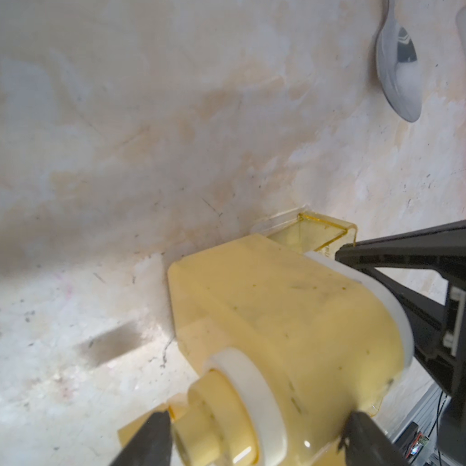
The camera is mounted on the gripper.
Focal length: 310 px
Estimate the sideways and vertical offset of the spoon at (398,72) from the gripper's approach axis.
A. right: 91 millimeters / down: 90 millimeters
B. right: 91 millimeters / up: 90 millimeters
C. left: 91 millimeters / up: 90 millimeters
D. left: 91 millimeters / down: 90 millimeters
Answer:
B
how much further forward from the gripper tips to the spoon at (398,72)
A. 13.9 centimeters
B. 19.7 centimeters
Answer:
A
